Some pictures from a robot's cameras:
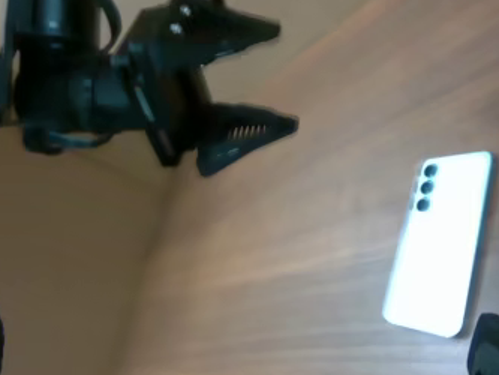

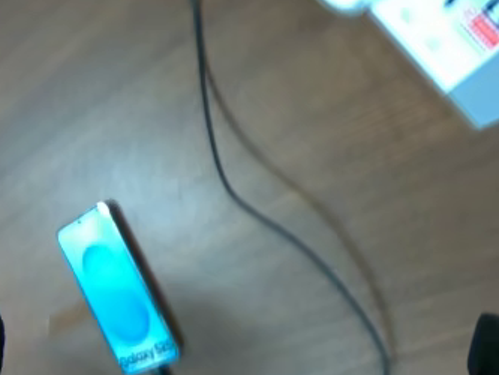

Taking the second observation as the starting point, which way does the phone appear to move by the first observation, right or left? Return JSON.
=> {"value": "right"}
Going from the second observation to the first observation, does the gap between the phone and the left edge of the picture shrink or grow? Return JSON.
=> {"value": "grow"}
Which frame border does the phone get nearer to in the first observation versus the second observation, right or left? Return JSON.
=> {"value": "right"}
